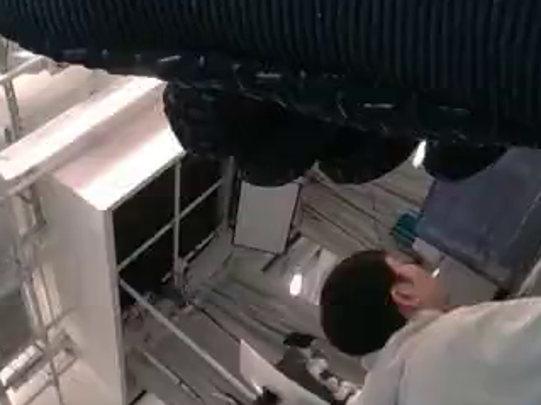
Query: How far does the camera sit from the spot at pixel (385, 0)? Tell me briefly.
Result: 6.6 centimeters, roughly.
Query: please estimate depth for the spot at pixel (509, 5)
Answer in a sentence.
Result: I'd say 6.2 centimeters.
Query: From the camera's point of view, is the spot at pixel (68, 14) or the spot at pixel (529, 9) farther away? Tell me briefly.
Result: The spot at pixel (68, 14), by depth.
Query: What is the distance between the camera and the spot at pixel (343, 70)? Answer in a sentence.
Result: It's 7.1 centimeters away.
